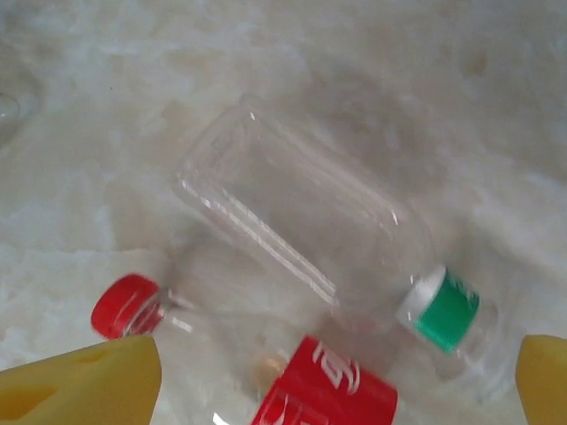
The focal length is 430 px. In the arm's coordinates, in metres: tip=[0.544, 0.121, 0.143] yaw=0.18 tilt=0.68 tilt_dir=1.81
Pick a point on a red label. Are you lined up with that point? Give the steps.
Red label: at (320, 409)
Going straight down, the gripper lands at: (350, 320)
Gap right in the image ≈ -0.010 m
Gap up in the image ≈ -0.028 m
Image right, in the arm's axes = (cos(yaw), sin(yaw)) = (cos(0.18), sin(0.18)) = (0.984, 0.179)
Image up, in the arm's axes = (-sin(yaw), cos(yaw)) = (-0.179, 0.984)
Move = gap right × image right + gap up × image up = -0.010 × (0.984, 0.179) + (-0.028) × (-0.179, 0.984) = (-0.005, -0.029) m
Target = tip + move = (0.544, 0.121) + (-0.005, -0.029) = (0.539, 0.092) m
Length of the move = √((-0.005)² + (-0.029)²) = 0.029 m
Lined up (within 0.02 m)? 0.029 ≥ 0.02, so no
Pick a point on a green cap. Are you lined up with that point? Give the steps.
Green cap: at (448, 314)
Going straight down, the gripper lands at: (350, 320)
Gap right in the image ≈ 0.041 m
Gap up in the image ≈ 0.005 m
Image right, in the arm's axes = (cos(yaw), sin(yaw)) = (cos(0.18), sin(0.18)) = (0.984, 0.179)
Image up, in the arm's axes = (-sin(yaw), cos(yaw)) = (-0.179, 0.984)
Move = gap right × image right + gap up × image up = 0.041 × (0.984, 0.179) + 0.005 × (-0.179, 0.984) = (0.039, 0.012) m
Target = tip + move = (0.544, 0.121) + (0.039, 0.012) = (0.583, 0.133) m
Length of the move = √(0.039² + 0.012²) = 0.041 m
Lined up (within 0.02 m)? 0.041 ≥ 0.02, so no
